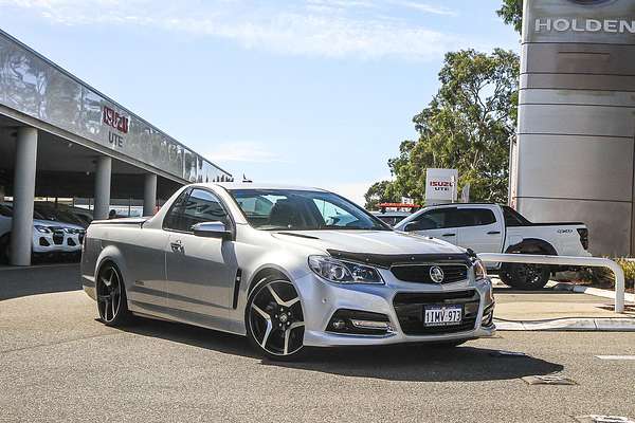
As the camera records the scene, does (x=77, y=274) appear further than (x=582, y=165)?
No

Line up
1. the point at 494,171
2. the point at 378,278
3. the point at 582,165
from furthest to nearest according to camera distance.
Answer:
1. the point at 494,171
2. the point at 582,165
3. the point at 378,278

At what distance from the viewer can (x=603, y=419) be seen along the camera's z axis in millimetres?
5059

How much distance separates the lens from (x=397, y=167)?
78.3 m

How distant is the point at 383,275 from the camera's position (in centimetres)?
649

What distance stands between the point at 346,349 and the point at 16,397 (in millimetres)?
2801

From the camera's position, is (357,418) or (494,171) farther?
(494,171)

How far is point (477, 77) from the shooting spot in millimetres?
54750

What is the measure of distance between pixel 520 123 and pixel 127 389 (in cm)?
1765

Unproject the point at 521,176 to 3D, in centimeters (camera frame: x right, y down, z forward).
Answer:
(522, -91, 2144)

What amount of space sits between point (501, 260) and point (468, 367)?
4.83 m

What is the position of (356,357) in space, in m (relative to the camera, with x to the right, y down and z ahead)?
(0.33, 1.25, 7.15)

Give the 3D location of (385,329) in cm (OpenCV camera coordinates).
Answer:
(53, 91, 646)

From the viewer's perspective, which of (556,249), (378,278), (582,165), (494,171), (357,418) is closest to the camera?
(357,418)

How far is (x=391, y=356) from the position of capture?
23.7ft

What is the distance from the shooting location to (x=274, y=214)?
25.5ft

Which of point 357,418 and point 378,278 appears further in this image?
point 378,278

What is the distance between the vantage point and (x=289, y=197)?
8.09m

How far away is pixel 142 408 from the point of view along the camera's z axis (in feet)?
17.1

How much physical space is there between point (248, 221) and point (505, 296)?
7557 millimetres

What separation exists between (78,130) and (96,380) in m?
17.4

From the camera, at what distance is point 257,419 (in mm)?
4965

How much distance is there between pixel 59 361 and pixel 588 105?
57.5 feet
